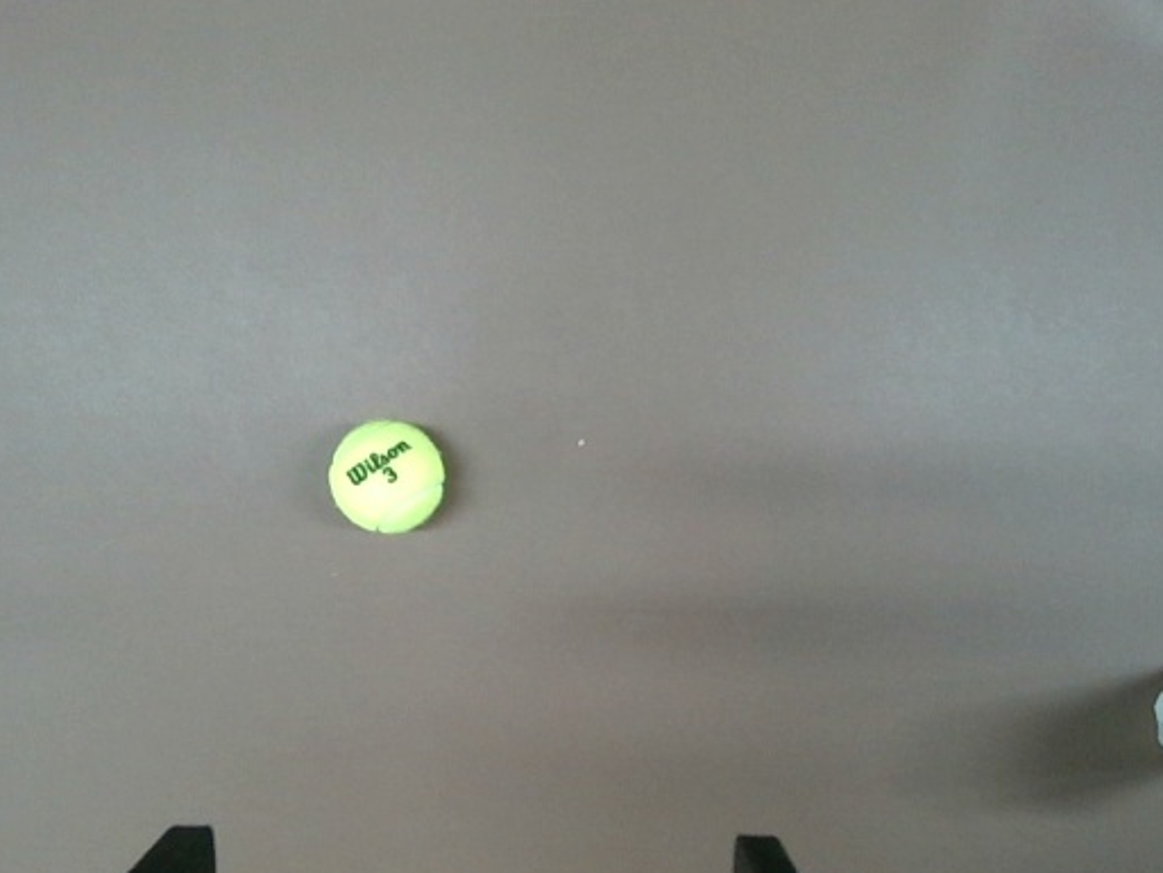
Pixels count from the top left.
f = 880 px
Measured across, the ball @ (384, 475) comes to 6.7 cm.
